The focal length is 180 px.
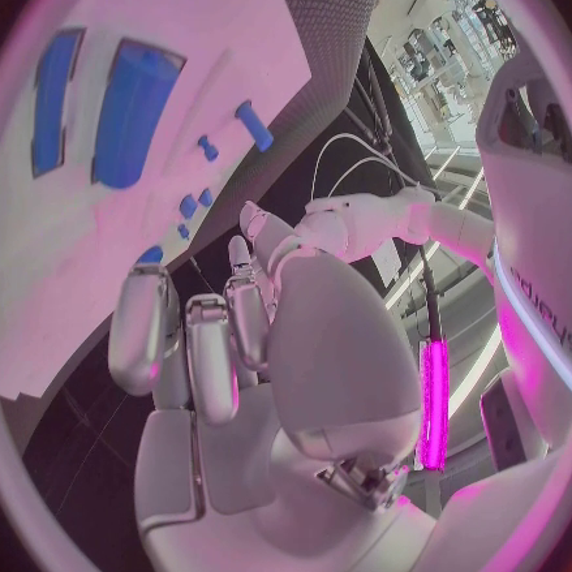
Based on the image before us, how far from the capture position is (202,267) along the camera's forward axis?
40.14 inches

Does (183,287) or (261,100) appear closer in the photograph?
(261,100)

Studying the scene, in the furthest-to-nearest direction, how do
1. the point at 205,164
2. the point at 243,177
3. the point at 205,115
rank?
the point at 243,177, the point at 205,164, the point at 205,115

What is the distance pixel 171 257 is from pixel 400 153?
1.532 meters

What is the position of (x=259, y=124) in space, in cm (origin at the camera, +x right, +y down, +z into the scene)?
(-2.5, -12.1, 13.6)

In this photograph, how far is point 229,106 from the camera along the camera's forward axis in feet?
0.410

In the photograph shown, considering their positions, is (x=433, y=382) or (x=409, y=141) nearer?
(x=433, y=382)

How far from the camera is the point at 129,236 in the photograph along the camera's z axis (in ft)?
0.483

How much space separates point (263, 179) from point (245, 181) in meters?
0.143

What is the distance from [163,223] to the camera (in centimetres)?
19.9

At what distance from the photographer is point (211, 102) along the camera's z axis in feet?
0.341

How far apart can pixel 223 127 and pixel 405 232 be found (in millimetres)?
450

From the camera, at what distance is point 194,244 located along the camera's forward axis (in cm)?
43.9

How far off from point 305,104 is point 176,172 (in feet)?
0.837

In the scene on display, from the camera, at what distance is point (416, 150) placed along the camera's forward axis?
1.022m

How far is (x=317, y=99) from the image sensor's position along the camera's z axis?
26.4cm

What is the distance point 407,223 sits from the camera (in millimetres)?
374

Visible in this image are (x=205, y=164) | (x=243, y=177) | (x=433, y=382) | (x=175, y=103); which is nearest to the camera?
(x=175, y=103)

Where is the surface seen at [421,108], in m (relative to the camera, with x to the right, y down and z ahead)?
(2.798, -2.883, 2.206)

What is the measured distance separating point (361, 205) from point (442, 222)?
0.236 m

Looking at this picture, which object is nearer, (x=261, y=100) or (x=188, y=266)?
(x=261, y=100)

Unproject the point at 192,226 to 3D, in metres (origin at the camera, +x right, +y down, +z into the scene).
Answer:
(-0.189, -0.095, 0.316)

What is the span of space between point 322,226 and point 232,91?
21.4 centimetres
